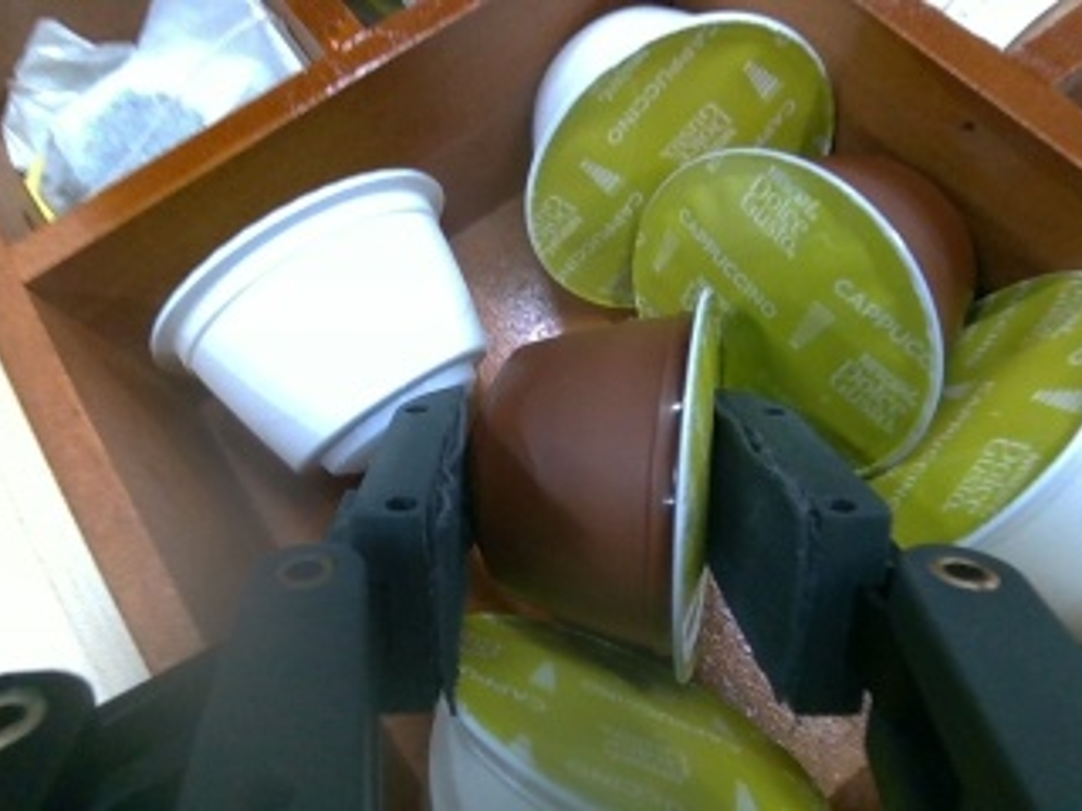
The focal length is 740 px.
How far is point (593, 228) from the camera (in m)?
0.12
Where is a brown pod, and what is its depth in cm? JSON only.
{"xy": [904, 194], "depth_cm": 10.3}
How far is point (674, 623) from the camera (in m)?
0.08
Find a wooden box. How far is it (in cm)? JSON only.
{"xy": [410, 96], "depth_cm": 11.7}
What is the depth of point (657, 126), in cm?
11.3
